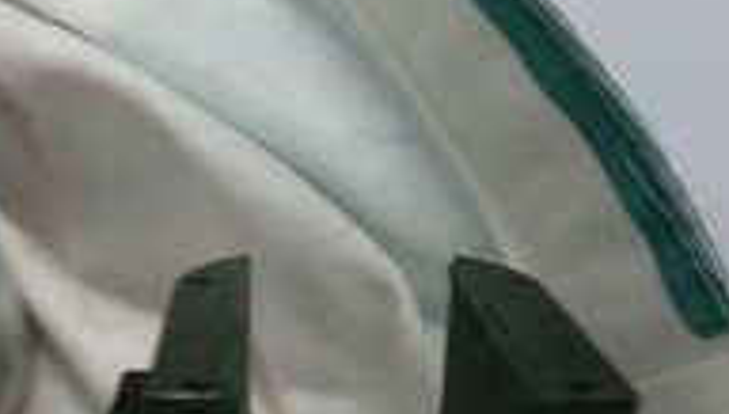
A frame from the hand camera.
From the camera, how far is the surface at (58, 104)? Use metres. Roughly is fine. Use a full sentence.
The surface at (58, 104) sits 0.14 m from the camera.

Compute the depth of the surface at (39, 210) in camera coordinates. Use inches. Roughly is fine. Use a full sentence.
In camera coordinates, the surface at (39, 210) has a depth of 6 in.

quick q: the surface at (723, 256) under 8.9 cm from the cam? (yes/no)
no

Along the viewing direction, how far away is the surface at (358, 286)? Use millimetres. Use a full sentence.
The distance between the lens and the surface at (358, 286) is 115 mm.

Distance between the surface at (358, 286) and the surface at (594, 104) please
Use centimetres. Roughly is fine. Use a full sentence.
As the crow flies, the surface at (358, 286) to the surface at (594, 104) is 4 cm.

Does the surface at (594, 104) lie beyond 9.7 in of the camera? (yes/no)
no

